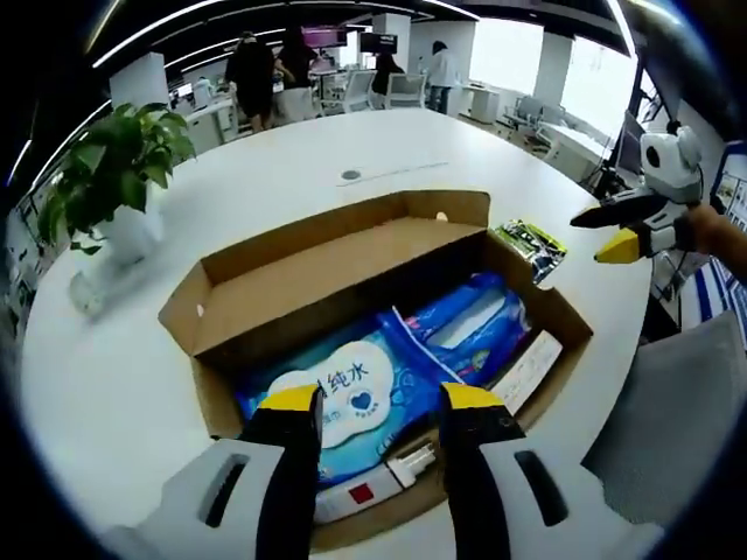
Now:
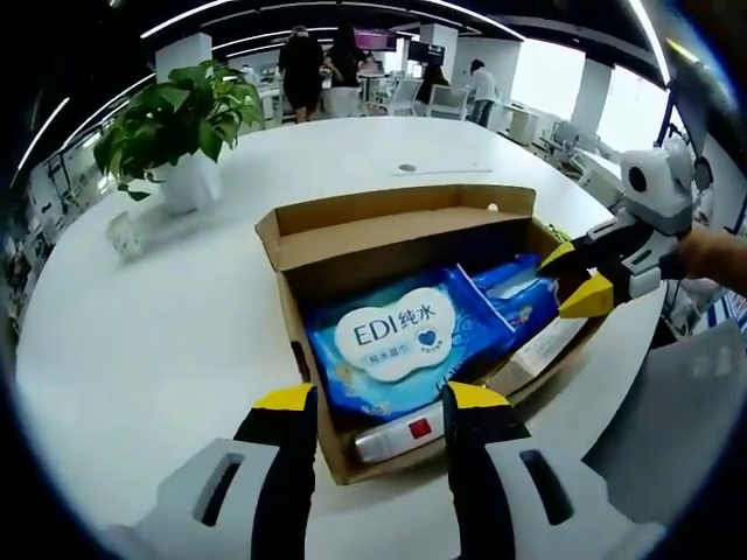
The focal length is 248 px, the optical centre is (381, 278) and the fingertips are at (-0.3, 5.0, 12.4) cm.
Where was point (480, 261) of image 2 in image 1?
[429, 289]
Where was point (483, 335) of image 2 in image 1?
[427, 392]
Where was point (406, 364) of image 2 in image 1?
[341, 430]
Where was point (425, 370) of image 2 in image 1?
[363, 434]
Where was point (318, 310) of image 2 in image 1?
[251, 376]
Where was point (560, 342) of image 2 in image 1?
[530, 385]
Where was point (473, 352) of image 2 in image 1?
[413, 416]
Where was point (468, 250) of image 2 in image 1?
[412, 280]
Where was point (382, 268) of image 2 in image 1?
[310, 323]
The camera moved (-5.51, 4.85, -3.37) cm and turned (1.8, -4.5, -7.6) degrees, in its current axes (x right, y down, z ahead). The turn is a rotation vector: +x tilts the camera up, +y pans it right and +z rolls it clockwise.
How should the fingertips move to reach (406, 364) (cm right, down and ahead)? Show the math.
Match in image 1: (341, 430)
Lens distortion: too large to triangulate
Estimated depth ≈ 19.8 cm
Right of the camera ≈ 2.1 cm
Down from the camera ≈ 7.2 cm
From the fingertips = (right, down, depth) − fingertips = (2.1, 7.2, 19.8) − (-0.3, 5.0, 12.4) = (2.4, 2.2, 7.4) cm
Between the fingers? no
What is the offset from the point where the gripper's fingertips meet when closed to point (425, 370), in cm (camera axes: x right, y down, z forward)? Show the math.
Match in image 1: (363, 434)
Lens distortion: too large to triangulate
Estimated depth ≈ 19.9 cm
Right of the camera ≈ 3.7 cm
Down from the camera ≈ 7.9 cm
From the fingertips = (right, down, depth) − fingertips = (3.7, 7.9, 19.9) − (-0.3, 5.0, 12.4) = (4.0, 2.9, 7.5) cm
Between the fingers? no
